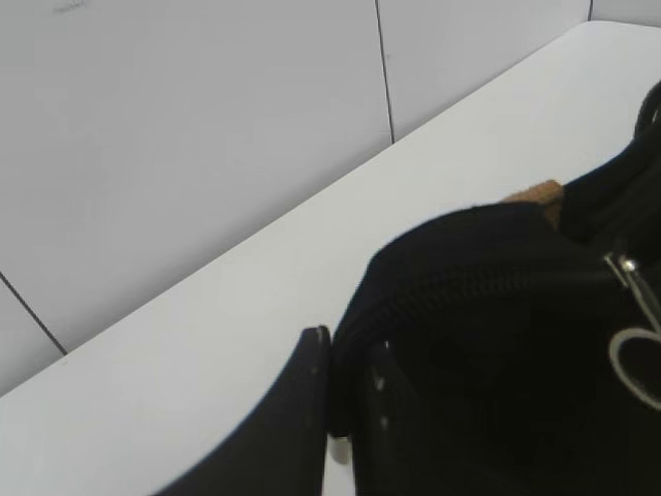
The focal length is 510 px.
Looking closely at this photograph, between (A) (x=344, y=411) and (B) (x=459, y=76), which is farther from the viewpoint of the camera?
(B) (x=459, y=76)

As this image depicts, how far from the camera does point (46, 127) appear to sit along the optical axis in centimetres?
34.4

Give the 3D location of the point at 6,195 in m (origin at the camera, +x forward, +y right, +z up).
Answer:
(0.346, -0.218, 0.024)

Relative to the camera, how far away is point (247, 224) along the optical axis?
48.7 centimetres

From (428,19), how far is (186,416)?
1.436 feet

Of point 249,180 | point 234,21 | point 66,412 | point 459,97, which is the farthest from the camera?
point 459,97

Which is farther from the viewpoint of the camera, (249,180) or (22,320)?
(249,180)

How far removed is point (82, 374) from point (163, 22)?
0.871 feet

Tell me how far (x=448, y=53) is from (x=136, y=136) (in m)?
0.357

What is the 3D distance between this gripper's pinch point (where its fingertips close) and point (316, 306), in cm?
27.4

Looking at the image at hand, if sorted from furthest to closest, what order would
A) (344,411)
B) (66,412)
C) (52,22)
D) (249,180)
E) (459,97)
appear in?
(459,97) > (249,180) > (66,412) > (52,22) > (344,411)

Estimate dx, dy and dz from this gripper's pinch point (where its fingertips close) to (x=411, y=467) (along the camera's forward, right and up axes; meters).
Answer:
(-0.054, 0.008, 0.001)

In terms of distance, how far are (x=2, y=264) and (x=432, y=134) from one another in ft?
1.354

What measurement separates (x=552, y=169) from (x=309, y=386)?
0.440 metres

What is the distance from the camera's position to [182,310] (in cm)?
41.7

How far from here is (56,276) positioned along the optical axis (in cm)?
38.9

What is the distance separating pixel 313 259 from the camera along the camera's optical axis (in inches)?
17.09

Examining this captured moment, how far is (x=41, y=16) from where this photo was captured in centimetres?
31.7

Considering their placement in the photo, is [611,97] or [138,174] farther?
[611,97]

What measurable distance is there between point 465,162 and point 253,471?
471 mm

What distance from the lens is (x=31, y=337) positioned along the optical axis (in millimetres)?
395

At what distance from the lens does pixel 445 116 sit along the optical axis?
0.580 meters

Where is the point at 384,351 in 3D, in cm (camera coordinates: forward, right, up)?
(10.3, 1.1, -2.5)

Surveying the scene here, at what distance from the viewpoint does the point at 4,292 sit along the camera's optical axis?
36.9 cm

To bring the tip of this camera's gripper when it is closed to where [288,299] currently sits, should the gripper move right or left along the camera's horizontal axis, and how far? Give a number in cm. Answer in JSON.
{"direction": "left", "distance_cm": 3.6}

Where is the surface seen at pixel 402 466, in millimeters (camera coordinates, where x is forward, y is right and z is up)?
(67, 9, -31)

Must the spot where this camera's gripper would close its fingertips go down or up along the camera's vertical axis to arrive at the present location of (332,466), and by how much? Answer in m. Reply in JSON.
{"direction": "down", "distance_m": 0.105}
